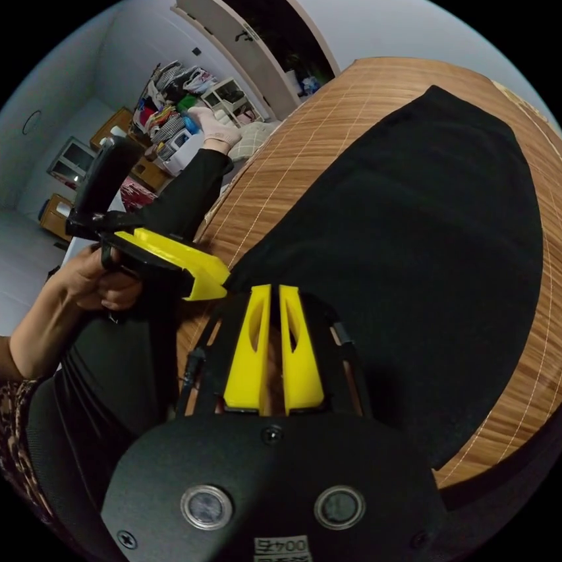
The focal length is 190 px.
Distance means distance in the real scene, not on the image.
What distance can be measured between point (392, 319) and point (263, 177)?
13.23 inches

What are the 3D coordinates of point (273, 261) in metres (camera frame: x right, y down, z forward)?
(-0.010, -0.025, 0.235)

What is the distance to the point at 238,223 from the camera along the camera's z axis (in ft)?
1.039

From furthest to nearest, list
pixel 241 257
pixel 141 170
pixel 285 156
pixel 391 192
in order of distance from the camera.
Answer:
pixel 141 170
pixel 285 156
pixel 241 257
pixel 391 192

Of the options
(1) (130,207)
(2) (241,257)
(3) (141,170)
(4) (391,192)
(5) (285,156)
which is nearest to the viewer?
(4) (391,192)

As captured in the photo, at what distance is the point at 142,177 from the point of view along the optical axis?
3161mm

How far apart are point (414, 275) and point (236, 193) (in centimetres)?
35.6

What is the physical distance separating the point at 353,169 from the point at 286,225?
0.434 ft

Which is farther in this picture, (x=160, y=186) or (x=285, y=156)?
(x=160, y=186)

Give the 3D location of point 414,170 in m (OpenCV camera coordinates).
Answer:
(0.181, -0.153, 0.189)

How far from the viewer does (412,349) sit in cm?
13.3

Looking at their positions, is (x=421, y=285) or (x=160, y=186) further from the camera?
(x=160, y=186)

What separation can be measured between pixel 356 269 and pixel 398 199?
0.355 feet

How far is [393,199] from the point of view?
190 mm

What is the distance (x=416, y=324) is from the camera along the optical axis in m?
0.138

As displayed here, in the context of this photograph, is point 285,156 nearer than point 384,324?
No

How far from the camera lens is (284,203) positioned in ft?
0.927

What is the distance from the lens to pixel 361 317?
0.165 metres

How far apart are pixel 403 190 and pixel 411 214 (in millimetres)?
39

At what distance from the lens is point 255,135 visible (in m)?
0.608

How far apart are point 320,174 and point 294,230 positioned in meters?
0.121

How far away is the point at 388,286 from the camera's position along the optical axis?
0.163 m

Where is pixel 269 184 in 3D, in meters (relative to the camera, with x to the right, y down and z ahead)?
(-0.021, -0.180, 0.322)
